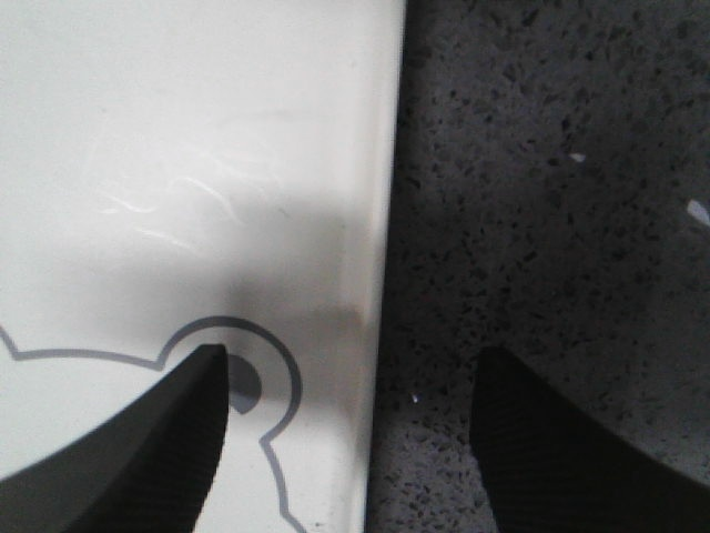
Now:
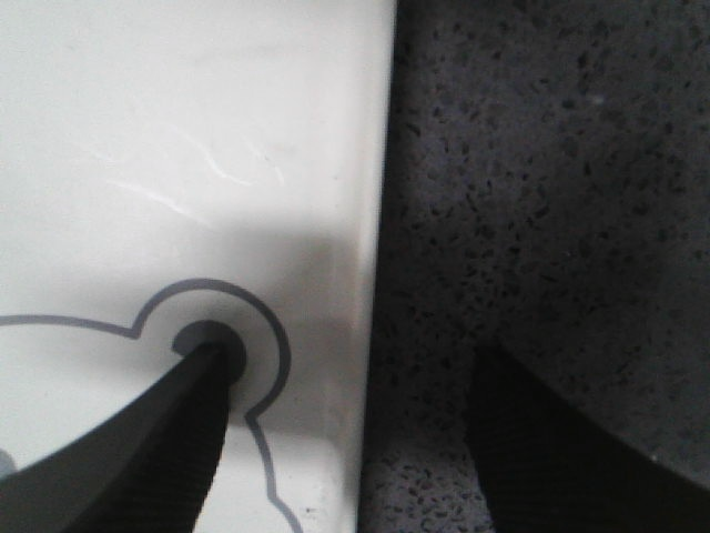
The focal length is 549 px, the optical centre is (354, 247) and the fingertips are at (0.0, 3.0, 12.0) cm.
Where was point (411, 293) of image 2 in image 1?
[411, 328]
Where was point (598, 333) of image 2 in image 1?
[581, 365]
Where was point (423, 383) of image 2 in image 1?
[422, 409]
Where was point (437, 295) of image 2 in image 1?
[435, 330]
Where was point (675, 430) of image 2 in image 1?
[651, 451]
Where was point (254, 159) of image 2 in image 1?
[271, 210]
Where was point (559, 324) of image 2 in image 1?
[546, 357]
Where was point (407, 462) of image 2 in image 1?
[408, 479]
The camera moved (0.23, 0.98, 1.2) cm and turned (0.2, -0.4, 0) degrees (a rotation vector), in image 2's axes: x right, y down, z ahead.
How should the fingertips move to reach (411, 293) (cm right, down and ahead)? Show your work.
Match in image 1: (411, 328)
Lens distortion: small
With the camera's turn undone = (411, 328) rotated by (-0.2, 0.4, 0) degrees = (415, 330)
Disparity in y = 330 - 293 = 37 px
Pixels from centre = 330 - 247 = 83 px
Depth = (focal length × move down - pixels from centre × move ahead) / disparity = (549 × 0.98 - 83 × 1.2) / 37 = (538.02 - 99.6) / 37 = 438.42 / 37 = 11.8 cm
Right of the camera = (x - centre x) × depth / focal length = (411 - 354) × 11.8 / 549 = 1.2 cm
Down from the camera = (y - centre y) × depth / focal length = (293 - 247) × 11.8 / 549 = 1.0 cm
Offset = (right, down, depth) - fingertips = (1.2, 1.0, 11.8) - (0.0, 3.0, 12.0) = (1.2, -2.0, -0.2) cm
Is that point where the fingertips would close? no
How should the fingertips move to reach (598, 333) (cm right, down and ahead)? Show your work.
Match in image 1: (581, 365)
Lens distortion: small
With the camera's turn undone = (581, 365) rotated by (-0.2, 0.4, 0) degrees = (586, 367)
Disparity in y = 367 - 333 = 34 px
Pixels from centre = 367 - 247 = 120 px
Depth = (focal length × move down - pixels from centre × move ahead) / disparity = (549 × 0.98 - 120 × 1.2) / 34 = (538.02 - 144) / 34 = 394.02 / 34 = 11.6 cm
Right of the camera = (x - centre x) × depth / focal length = (598 - 354) × 11.6 / 549 = 5.2 cm
Down from the camera = (y - centre y) × depth / focal length = (333 - 247) × 11.6 / 549 = 1.8 cm
Offset = (right, down, depth) - fingertips = (5.2, 1.8, 11.6) - (0.0, 3.0, 12.0) = (5.2, -1.2, -0.4) cm
Is that point where the fingertips would close? no
